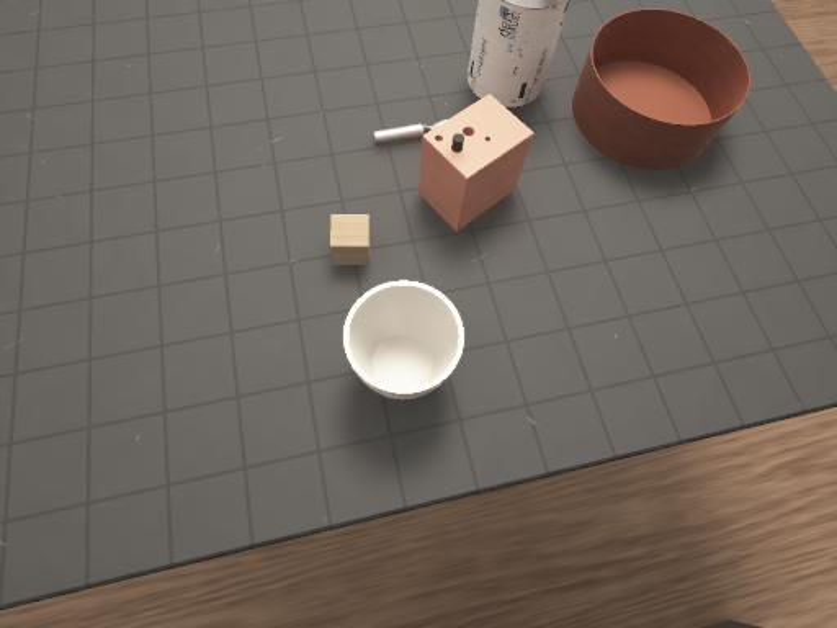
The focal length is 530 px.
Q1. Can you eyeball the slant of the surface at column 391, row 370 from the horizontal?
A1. ~0 degrees

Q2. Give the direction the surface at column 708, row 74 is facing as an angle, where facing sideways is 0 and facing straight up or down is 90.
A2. ~2 degrees

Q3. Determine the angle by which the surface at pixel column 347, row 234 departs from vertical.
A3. ~90 degrees

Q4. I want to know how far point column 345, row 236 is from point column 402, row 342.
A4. ~9 centimetres

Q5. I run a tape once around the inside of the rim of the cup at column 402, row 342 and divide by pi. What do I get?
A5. ~7 centimetres

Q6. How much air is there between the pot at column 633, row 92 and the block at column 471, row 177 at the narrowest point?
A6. ~9 centimetres

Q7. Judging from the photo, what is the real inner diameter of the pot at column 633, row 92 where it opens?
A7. ~14 centimetres

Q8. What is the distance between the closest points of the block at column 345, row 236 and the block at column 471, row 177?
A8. ~6 centimetres

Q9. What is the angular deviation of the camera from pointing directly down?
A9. ~24 degrees

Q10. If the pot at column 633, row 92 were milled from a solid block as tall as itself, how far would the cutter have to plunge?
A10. ~6 centimetres

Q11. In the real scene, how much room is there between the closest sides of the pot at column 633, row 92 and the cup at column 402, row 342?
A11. ~24 centimetres

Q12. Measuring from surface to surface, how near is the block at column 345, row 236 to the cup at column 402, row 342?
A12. ~5 centimetres

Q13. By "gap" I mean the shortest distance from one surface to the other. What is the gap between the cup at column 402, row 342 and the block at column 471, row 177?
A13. ~9 centimetres

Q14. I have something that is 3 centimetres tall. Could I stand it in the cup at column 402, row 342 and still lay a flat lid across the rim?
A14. yes

